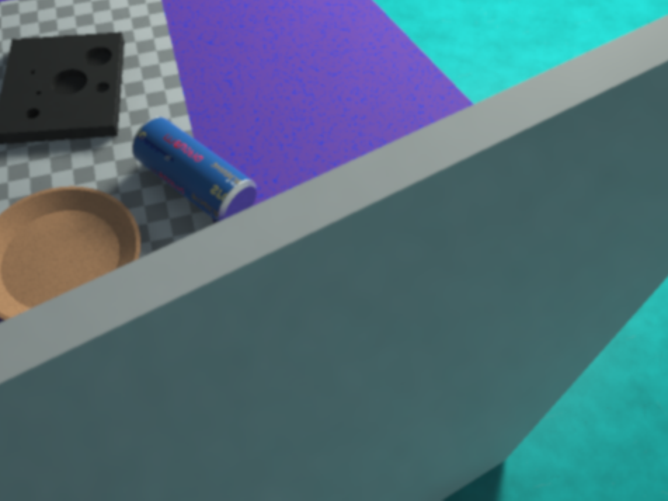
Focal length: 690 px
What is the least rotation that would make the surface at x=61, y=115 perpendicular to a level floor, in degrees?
approximately 90°
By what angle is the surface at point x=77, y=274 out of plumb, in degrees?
approximately 90°
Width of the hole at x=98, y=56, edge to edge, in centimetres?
approximately 3.3 centimeters
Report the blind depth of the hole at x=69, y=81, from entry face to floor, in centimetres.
approximately 1.1 centimeters
